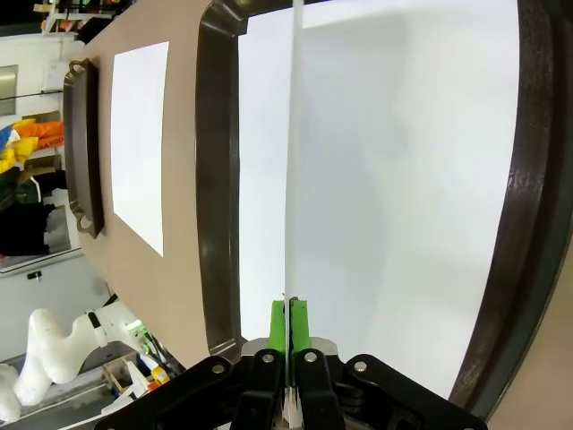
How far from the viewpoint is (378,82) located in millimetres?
183

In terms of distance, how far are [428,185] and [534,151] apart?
6.7 cm

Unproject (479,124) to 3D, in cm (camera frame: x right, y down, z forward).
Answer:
(10.2, -5.4, 14.9)

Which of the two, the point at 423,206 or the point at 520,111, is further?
the point at 423,206

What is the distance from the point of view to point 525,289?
147 mm

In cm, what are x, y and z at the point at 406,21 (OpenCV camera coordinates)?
(6.9, -12.1, 16.0)

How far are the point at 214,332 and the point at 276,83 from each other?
0.269m

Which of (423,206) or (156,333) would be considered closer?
(423,206)

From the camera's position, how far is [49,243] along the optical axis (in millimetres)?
3456

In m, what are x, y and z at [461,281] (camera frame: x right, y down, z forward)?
(0.103, 0.035, 0.175)

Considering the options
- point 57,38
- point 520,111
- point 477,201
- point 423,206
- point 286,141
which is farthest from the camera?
point 57,38

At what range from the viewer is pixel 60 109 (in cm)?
310.3

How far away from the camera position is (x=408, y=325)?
206mm

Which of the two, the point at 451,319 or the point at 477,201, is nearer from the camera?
the point at 477,201

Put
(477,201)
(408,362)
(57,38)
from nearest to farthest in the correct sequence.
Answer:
(477,201)
(408,362)
(57,38)

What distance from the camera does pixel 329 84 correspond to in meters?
0.205

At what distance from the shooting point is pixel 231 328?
0.354 m

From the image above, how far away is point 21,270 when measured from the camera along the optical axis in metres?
3.190

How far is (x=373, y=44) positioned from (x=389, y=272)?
149 mm

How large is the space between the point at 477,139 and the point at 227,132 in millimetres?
209

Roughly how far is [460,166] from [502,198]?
0.099 feet

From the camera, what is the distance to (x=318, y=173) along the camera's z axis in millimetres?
229

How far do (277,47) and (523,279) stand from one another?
0.234 m
